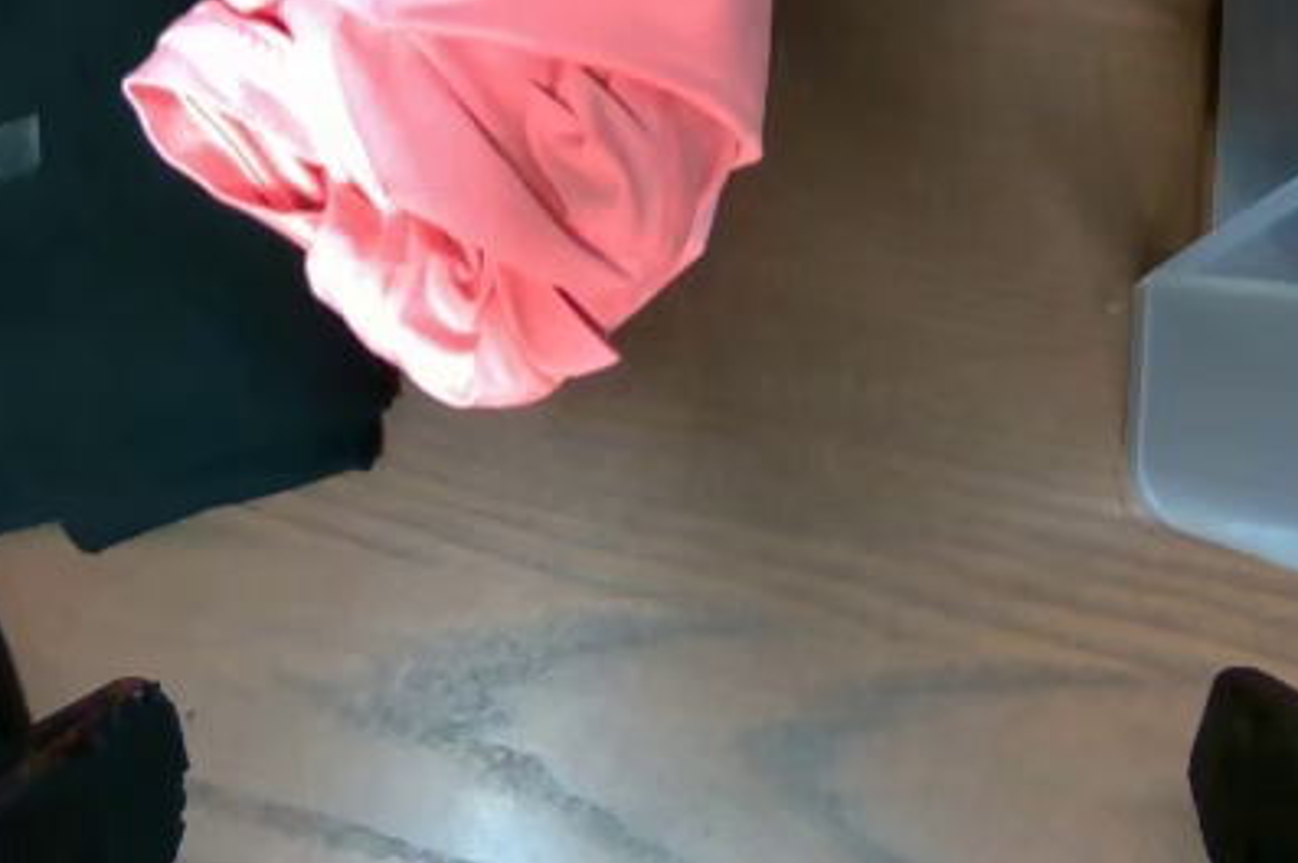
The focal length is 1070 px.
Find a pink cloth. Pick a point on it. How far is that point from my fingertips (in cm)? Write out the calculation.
Where the fingertips would meet: pixel (655, 730), depth: about 9.5 cm
Pink cloth: pixel (456, 89), depth: about 24.7 cm
Forward = object depth - fingertip depth = 24.7 - 9.5 = 15.2 cm
Right of the fingertips: about -4.8 cm
Down from the fingertips: about -9.5 cm
Distance = sqrt(forward^2 + right^2 + down^2) = sqrt(15.2^2 + (-4.8)^2 + (-9.5)^2) = 18.6 cm
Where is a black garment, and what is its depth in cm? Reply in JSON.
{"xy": [93, 367], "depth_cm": 25.0}
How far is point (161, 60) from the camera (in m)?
0.24
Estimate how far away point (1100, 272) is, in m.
0.30
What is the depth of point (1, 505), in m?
0.25
